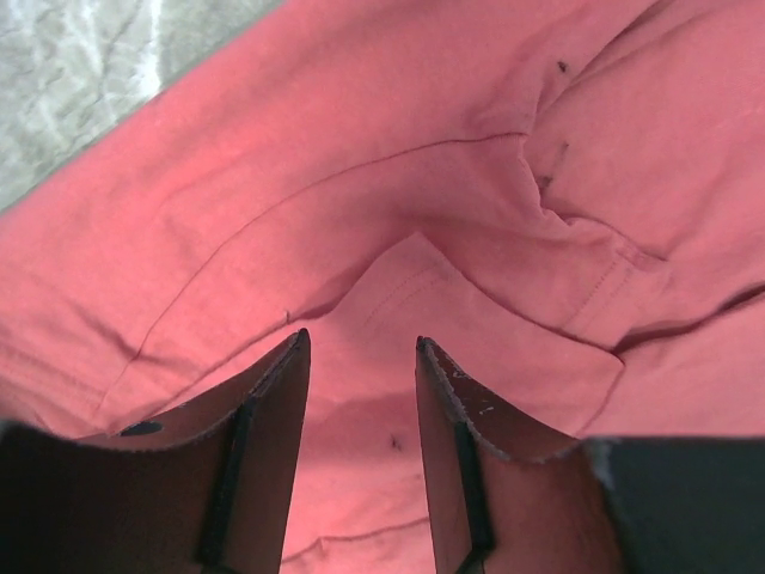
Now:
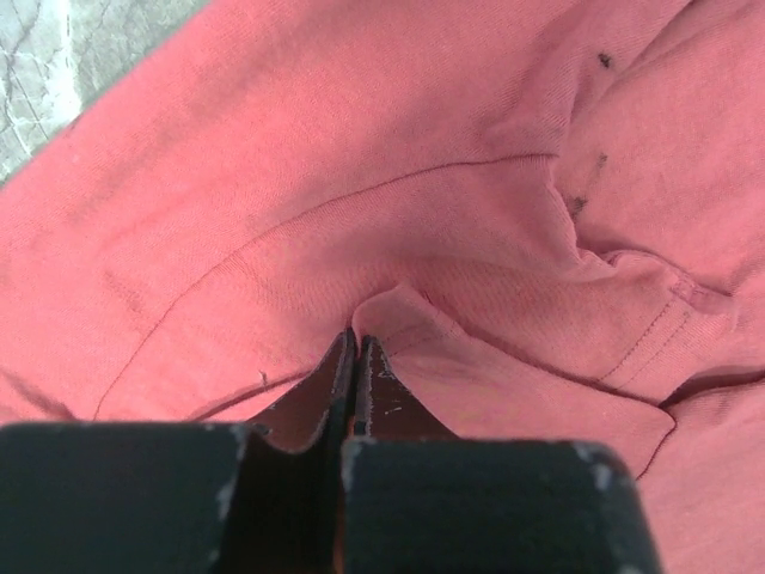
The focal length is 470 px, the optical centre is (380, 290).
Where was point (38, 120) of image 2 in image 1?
[125, 95]
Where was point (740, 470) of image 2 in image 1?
[676, 415]
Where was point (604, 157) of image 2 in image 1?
[566, 145]
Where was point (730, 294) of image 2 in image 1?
[665, 259]
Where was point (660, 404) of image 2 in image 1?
[611, 350]
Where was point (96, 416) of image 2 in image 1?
[143, 345]
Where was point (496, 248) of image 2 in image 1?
[479, 210]
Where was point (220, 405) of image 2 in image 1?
[248, 340]
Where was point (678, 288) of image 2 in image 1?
[623, 251]
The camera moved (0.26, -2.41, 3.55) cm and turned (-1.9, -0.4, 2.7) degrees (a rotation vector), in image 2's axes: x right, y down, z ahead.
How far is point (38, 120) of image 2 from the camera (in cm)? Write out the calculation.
Match in image 1: (125, 95)
Lens distortion: small
With the camera's turn undone = (125, 95) rotated by (1.9, 0.4, -2.7) degrees = (116, 90)
Parallax in x = 116 - 38 = 78 px
Pixels from centre = 116 - 380 = -264 px
Depth = (focal length * move right - pixels from centre * move ahead) / parallax = (470 * 0.26 - (-264) * 3.55) / 78 = (122.2 - (-937.2)) / 78 = 1059.4 / 78 = 13.6 cm
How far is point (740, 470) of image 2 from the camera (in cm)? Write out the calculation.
Match in image 1: (676, 415)
Lens distortion: small
With the camera's turn undone = (676, 415) rotated by (1.9, 0.4, -2.7) degrees = (683, 385)
Parallax in y = 385 - 470 = -85 px
Pixels from centre = 385 - 290 = 95 px
Depth = (focal length * move down - pixels from centre * move ahead) / parallax = (470 * (-2.41) - 95 * 3.55) / (-85) = (-1132.7 - 337.25) / (-85) = -1469.95 / (-85) = 17.3 cm
